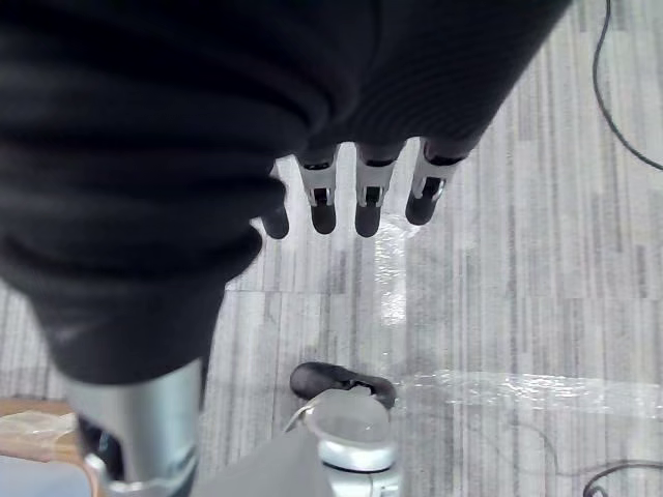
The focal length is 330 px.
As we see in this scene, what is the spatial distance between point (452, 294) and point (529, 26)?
1.949 ft

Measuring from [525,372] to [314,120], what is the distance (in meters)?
0.656

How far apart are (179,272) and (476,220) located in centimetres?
64.8

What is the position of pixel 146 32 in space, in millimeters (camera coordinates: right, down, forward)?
(-22, -30, 42)

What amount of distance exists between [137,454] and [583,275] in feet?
2.336

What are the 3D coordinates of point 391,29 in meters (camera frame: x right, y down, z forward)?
(0.014, -0.044, 0.062)

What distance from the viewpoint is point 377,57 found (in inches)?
2.65

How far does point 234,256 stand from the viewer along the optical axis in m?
0.070

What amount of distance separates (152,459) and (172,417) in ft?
0.042

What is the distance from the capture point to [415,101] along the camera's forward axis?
8.2 centimetres

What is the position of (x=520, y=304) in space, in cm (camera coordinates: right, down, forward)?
(36.3, 7.1, 58.7)

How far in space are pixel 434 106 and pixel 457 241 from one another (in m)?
0.582

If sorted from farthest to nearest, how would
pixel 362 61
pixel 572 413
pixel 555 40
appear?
1. pixel 555 40
2. pixel 572 413
3. pixel 362 61

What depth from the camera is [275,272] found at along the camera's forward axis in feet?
2.200

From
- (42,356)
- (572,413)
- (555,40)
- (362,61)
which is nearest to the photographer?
(362,61)

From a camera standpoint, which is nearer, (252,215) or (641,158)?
(252,215)

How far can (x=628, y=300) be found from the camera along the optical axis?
21.95 inches

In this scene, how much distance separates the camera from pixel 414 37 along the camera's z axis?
64 mm

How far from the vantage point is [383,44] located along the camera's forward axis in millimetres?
64

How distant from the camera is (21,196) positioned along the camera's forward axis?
4.8cm

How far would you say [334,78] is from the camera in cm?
6.6

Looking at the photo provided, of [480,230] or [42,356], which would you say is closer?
[480,230]

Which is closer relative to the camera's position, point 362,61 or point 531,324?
point 362,61
